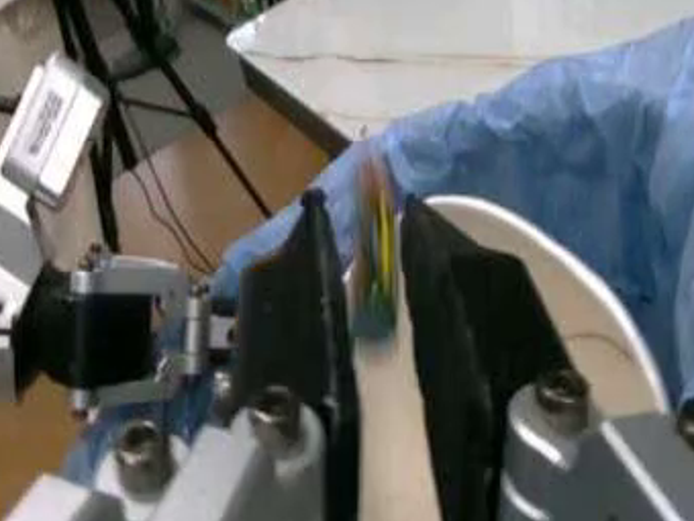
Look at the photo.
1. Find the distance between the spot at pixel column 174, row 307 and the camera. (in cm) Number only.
28.4
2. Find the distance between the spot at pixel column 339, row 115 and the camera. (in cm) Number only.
53.8
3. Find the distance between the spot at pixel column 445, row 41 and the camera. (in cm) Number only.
56.0
